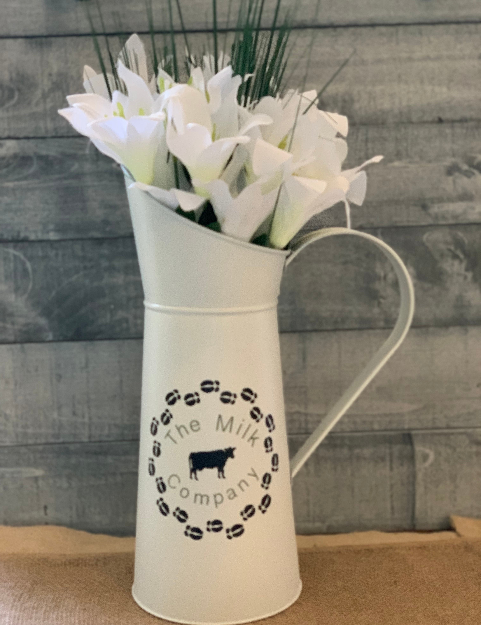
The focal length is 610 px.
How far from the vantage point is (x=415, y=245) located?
2.82ft

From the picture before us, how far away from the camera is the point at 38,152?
2.72 ft

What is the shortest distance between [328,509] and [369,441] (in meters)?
0.12

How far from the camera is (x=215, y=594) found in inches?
24.1

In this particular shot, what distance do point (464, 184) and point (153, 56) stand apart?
0.47 metres

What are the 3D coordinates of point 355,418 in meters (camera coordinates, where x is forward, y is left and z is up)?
(0.88, -0.17, -0.15)

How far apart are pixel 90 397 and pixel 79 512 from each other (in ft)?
0.55

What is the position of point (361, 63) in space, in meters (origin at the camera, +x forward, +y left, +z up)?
(0.83, -0.16, 0.34)

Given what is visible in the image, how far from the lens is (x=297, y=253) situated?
2.12ft

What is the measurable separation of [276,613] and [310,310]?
392 millimetres

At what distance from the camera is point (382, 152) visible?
847 millimetres

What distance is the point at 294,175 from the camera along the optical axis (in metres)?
0.60

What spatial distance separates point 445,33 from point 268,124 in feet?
1.37

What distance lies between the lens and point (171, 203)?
575 millimetres

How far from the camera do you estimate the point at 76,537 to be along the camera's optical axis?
2.77 ft

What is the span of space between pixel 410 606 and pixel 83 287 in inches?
22.4

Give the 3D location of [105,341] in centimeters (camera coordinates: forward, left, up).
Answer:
(85, 19, -4)

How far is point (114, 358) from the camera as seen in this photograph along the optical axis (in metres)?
0.85

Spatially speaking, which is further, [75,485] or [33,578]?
[75,485]

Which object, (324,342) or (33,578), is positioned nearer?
(33,578)
